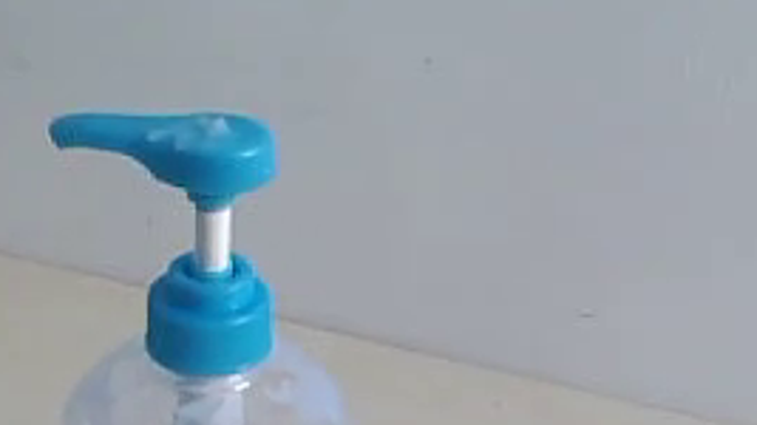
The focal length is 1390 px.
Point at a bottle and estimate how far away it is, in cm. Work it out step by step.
Pixel: (214, 417)
Opposite edges: (83, 379), (327, 373)
Span in pixels = √((327 - 83)² + (379 - 373)²) = 244 px
Physical span ≈ 6.7 cm
Distance from the camera = focal length · physical span / span in pixels = 1390 · 6.7 / 244 = 38.2 cm
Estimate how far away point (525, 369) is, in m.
0.687
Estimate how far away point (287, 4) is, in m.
0.649
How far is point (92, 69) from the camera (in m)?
0.714
